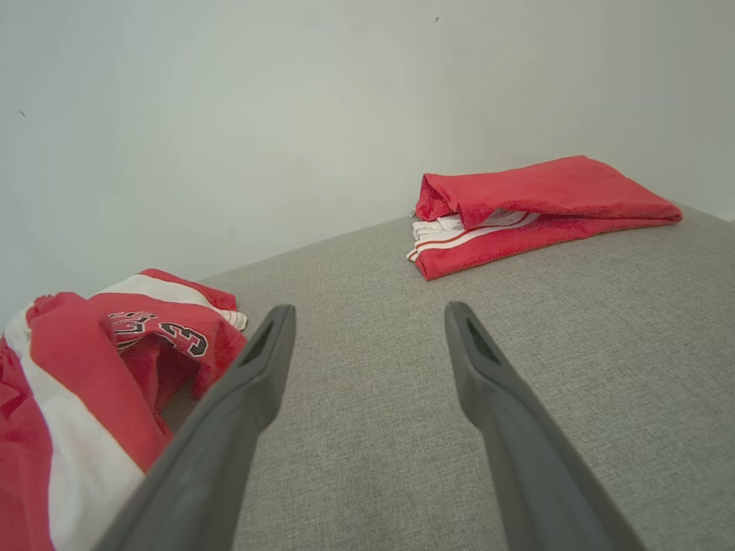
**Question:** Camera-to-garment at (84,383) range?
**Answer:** 6.7 inches.

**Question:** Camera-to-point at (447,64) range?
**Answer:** 21.4 inches.

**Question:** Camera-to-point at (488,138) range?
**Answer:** 23.3 inches.

